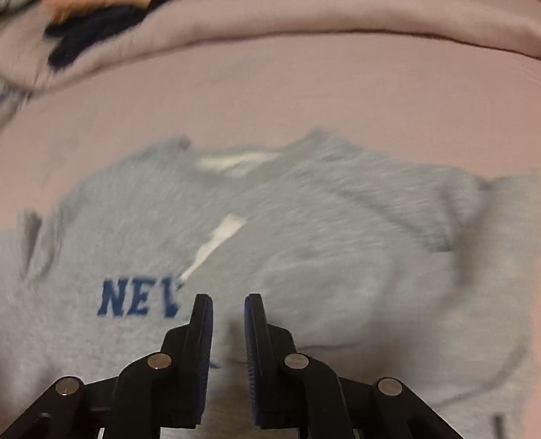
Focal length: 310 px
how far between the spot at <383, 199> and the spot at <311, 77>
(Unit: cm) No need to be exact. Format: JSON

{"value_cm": 23}

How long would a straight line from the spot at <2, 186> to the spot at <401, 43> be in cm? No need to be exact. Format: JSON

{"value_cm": 72}

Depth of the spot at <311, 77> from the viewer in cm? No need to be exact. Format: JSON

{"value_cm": 38}

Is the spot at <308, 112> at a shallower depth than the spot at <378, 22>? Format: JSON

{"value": true}

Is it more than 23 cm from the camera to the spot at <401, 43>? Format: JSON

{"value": true}

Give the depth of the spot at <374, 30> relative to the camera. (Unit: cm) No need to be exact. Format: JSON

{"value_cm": 44}

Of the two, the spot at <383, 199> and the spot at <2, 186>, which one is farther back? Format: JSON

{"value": "spot at <2, 186>"}

